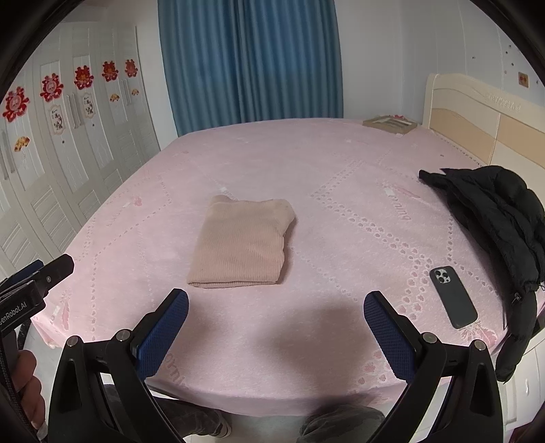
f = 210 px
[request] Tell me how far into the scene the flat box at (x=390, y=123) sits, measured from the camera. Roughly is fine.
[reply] Around 1300 millimetres.
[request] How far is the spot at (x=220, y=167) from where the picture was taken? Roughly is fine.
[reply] Around 858 millimetres.
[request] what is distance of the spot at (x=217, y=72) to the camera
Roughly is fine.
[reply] Around 1678 millimetres.
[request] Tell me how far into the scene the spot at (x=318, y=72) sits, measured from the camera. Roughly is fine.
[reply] Around 1667 millimetres.
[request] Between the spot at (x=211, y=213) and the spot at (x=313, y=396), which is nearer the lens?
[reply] The spot at (x=313, y=396).
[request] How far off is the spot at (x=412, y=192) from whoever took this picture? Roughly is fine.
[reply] Around 602 millimetres.
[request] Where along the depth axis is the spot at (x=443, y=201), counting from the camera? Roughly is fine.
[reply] Around 551 millimetres.
